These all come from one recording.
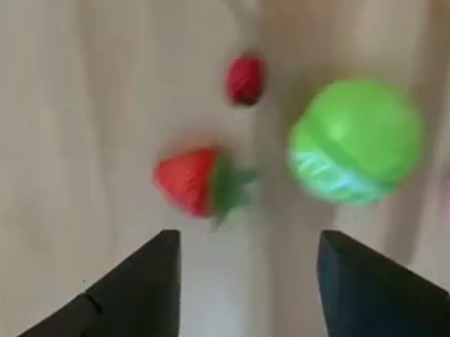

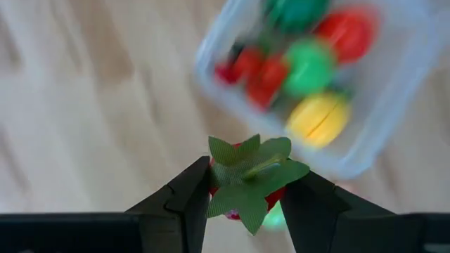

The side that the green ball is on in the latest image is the right.
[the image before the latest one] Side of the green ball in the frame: right.
